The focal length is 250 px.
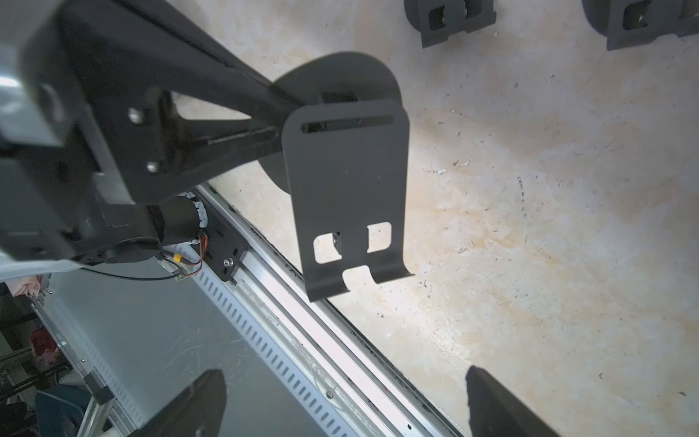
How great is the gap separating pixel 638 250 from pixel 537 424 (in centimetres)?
23.4

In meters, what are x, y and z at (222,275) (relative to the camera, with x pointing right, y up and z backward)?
(-0.186, -0.079, -0.365)

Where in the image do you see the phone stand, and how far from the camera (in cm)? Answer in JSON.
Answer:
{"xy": [345, 194], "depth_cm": 11.4}

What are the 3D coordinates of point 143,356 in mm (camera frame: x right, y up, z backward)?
(-395, -245, -466)

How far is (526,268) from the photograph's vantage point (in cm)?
23.7

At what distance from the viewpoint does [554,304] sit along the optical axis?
231 mm

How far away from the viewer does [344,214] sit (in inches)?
4.65

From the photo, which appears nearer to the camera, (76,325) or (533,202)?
(533,202)

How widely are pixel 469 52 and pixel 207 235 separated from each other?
37.8 centimetres

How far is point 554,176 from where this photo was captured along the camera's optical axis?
223 millimetres

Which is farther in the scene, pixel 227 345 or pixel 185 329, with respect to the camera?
pixel 185 329

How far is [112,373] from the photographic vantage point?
0.511 m

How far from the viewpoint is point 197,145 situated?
4.40 inches

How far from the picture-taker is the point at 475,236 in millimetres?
250

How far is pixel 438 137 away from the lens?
25.4cm

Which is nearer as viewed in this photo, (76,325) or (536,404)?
(536,404)

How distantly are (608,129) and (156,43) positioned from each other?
295 millimetres

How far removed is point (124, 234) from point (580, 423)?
486mm
